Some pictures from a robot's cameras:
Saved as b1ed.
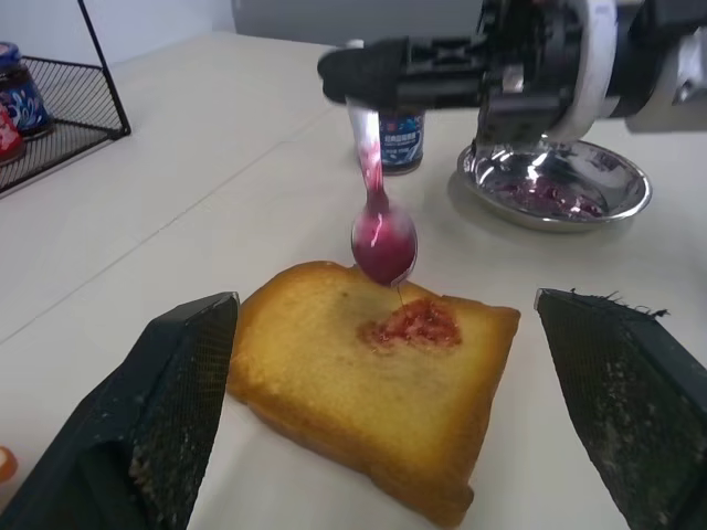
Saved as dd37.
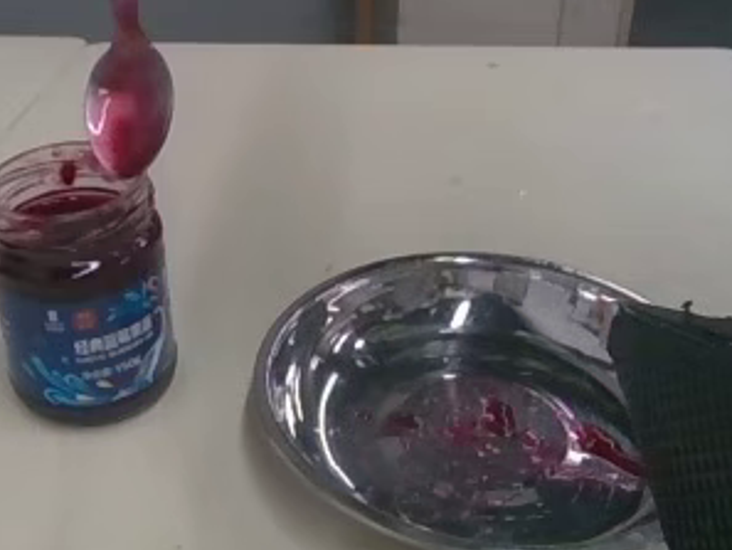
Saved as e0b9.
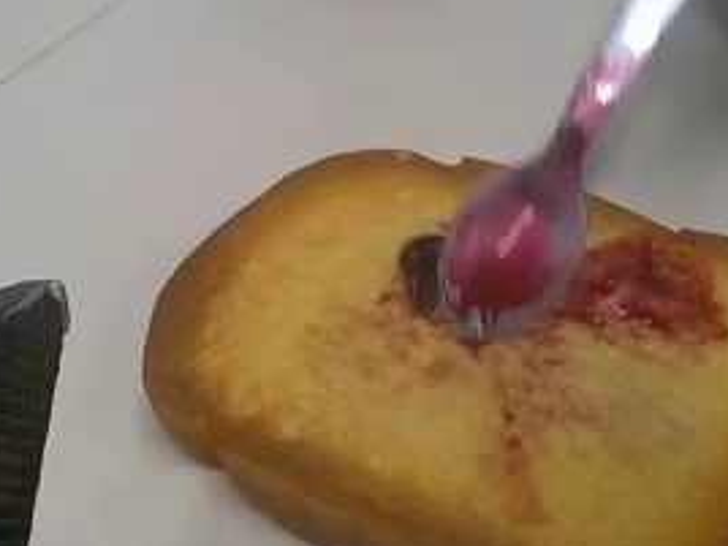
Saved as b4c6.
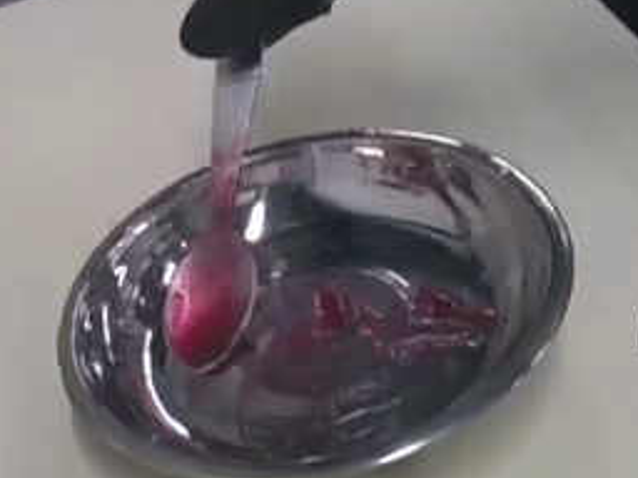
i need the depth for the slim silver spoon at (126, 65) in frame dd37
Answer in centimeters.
24.4
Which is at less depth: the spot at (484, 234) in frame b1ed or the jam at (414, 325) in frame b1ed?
jam at (414, 325) in frame b1ed
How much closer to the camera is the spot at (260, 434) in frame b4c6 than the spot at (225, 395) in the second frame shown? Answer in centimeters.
8.0
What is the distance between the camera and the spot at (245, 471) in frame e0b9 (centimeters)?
20.9
